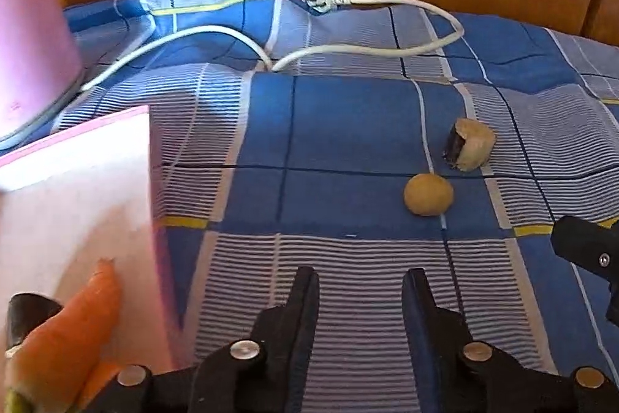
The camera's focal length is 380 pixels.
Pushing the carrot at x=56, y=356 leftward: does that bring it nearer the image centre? no
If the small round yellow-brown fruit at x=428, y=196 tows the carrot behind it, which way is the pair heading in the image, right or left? right
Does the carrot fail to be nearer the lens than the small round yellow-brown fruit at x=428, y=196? no
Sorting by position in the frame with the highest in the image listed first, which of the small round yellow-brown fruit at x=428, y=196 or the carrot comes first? the small round yellow-brown fruit
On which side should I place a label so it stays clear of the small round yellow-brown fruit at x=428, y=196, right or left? left
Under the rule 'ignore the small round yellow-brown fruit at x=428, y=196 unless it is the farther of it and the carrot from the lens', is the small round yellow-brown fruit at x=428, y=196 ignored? no
